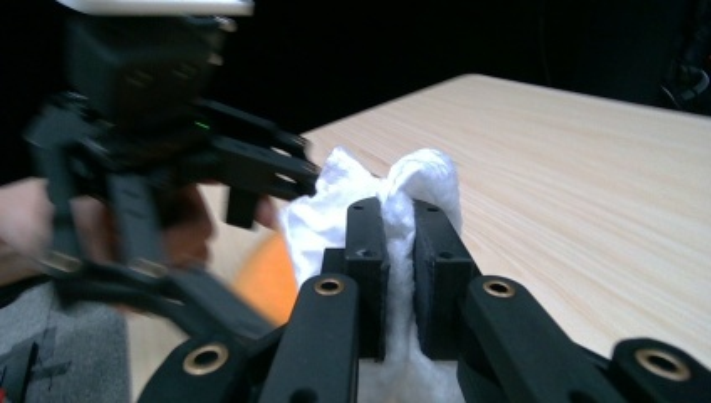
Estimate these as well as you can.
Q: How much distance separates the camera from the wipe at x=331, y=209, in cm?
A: 11.3 cm, roughly.
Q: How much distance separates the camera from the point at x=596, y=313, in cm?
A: 22.6 cm, roughly.
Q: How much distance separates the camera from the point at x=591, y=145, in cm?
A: 39.6 cm, roughly.
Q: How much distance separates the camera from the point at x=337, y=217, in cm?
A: 10.7 cm, roughly.
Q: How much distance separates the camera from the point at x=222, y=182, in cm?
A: 16.8 cm, roughly.
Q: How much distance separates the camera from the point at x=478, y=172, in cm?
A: 38.3 cm, roughly.
